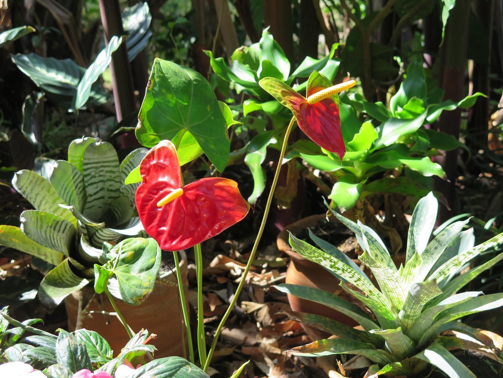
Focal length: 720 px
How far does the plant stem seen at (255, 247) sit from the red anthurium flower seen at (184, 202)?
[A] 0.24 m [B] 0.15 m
[B] 0.15 m
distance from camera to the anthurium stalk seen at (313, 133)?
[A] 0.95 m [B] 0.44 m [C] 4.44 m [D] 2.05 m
[A] 0.95 m
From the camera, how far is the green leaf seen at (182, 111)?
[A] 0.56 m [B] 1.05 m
[B] 1.05 m
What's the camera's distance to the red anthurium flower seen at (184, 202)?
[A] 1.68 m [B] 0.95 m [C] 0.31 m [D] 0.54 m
[B] 0.95 m
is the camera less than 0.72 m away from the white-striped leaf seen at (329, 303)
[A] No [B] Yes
[A] No
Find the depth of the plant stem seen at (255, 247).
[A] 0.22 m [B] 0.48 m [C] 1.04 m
[C] 1.04 m
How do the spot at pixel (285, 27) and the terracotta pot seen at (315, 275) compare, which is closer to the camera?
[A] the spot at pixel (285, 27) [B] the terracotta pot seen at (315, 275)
[B] the terracotta pot seen at (315, 275)
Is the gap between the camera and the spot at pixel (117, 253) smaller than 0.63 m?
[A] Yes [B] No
[B] No
